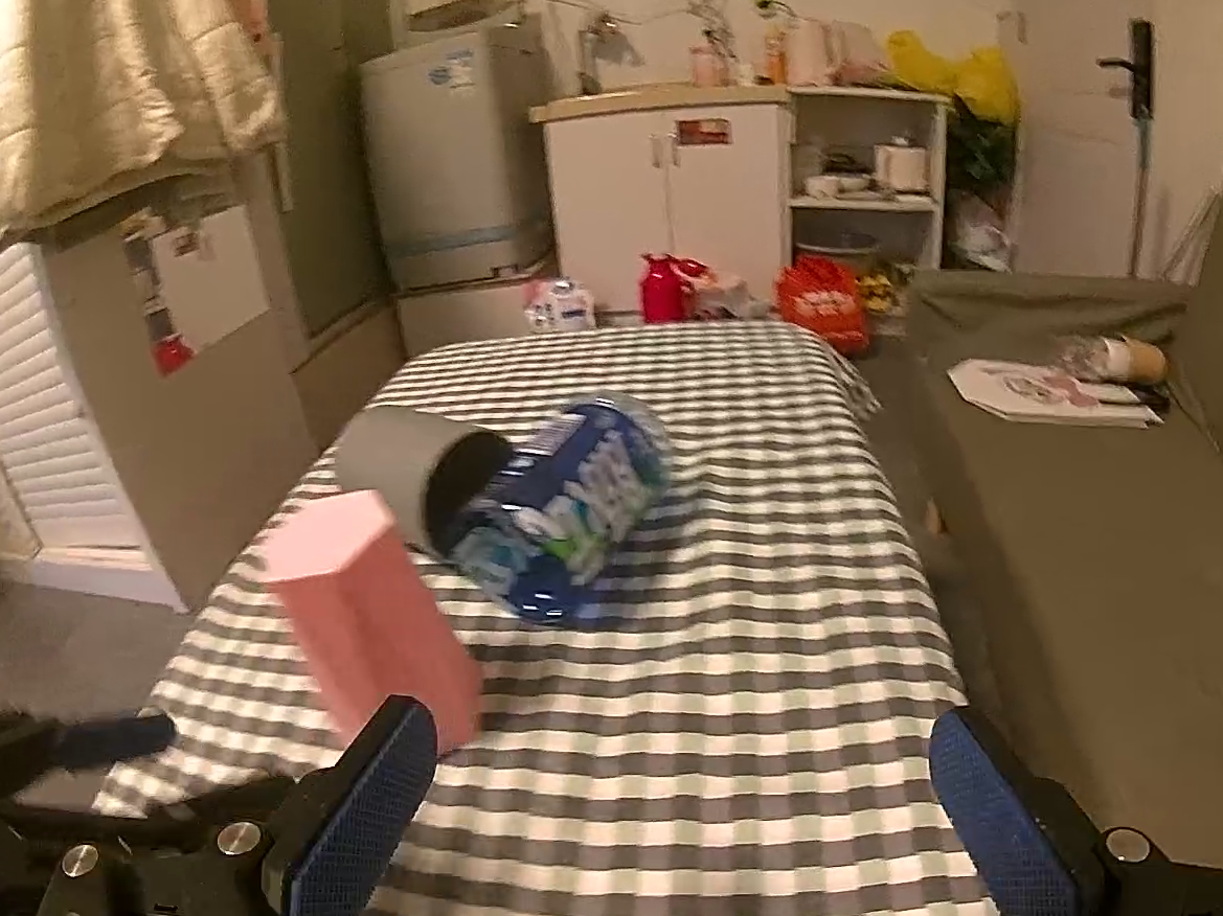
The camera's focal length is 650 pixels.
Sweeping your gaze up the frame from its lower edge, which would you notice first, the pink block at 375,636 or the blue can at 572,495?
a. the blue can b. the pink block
b
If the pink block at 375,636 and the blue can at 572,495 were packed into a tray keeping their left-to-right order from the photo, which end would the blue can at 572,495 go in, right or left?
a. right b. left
a
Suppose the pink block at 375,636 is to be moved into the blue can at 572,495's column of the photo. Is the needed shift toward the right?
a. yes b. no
a
